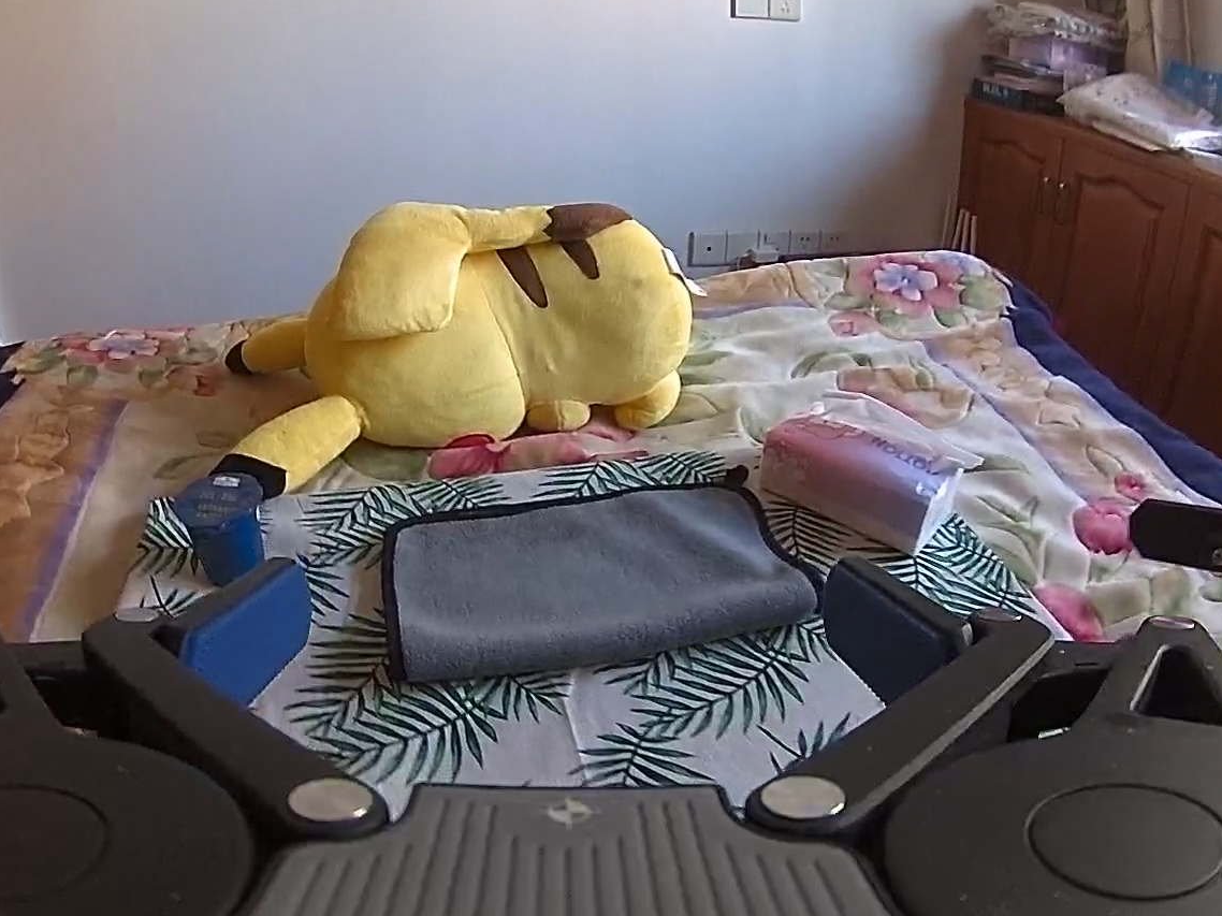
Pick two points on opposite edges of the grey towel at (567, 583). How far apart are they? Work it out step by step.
Physical size ≈ 27.8 cm
Edge pixels: (386, 606), (780, 557)
Apparent size = sqrt((780 - 386)^2 + (606 - 557)^2) = 397 px
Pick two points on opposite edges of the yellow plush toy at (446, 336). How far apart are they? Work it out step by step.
Physical size ≈ 22.1 cm
Edge pixels: (422, 204), (464, 435)
Apparent size = sqrt((464 - 422)^2 + (435 - 204)^2) = 235 px
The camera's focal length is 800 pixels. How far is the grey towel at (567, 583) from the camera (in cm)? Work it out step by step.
Distance from the camera = focal length * physical size / apparent size = 800 * 27.8 / 397 = 56.0 cm
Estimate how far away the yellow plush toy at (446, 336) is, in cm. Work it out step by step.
Distance from the camera = focal length * physical size / apparent size = 800 * 22.1 / 235 = 75.2 cm
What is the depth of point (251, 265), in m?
1.686
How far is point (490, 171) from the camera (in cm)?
169.3
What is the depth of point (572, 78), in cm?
163.3
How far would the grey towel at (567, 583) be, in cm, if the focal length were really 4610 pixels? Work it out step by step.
Distance from the camera = focal length * physical size / apparent size = 4610 * 27.8 / 397 = 322.8 cm
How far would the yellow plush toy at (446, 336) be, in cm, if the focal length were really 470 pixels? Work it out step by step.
Distance from the camera = focal length * physical size / apparent size = 470 * 22.1 / 235 = 44.2 cm
